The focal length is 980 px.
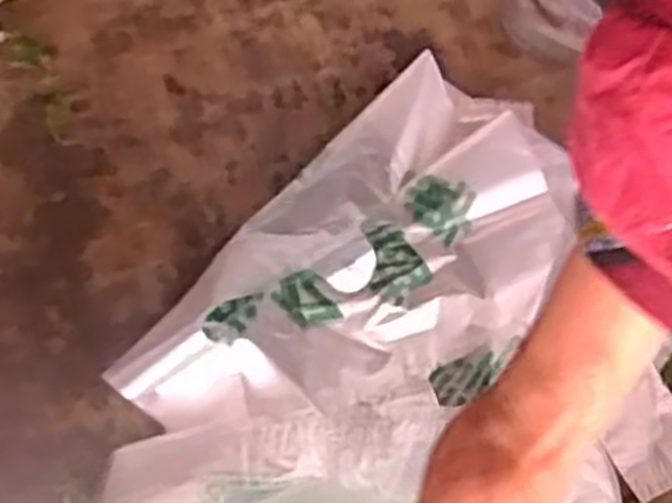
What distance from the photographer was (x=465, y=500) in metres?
0.282

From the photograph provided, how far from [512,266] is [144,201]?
0.213 m

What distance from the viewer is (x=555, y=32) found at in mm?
572

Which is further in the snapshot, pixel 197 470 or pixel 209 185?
pixel 209 185

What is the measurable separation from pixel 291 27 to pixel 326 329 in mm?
207

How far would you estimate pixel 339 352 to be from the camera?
0.508 meters

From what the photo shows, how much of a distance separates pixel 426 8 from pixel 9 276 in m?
0.290

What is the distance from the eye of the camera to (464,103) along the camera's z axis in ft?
1.933

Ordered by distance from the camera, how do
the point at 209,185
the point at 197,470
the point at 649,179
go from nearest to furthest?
the point at 649,179 < the point at 197,470 < the point at 209,185

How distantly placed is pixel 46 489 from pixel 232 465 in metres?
0.101

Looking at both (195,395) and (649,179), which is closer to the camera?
(649,179)

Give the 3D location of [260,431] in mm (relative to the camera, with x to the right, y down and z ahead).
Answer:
(-38, 93, 503)

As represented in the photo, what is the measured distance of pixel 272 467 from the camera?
49.4 cm

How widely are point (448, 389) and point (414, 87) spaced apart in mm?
179

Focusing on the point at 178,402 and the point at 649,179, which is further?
the point at 178,402

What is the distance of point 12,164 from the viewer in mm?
598

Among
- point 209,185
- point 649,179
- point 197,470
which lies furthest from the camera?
point 209,185

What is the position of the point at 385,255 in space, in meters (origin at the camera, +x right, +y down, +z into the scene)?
(0.027, 0.003, 0.526)

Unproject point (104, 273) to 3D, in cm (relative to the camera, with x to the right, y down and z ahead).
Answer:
(-12.6, 1.4, 56.5)

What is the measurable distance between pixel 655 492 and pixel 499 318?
123mm

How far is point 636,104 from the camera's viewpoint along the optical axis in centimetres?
26.4

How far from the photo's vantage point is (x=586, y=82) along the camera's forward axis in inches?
11.19

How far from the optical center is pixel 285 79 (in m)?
0.606
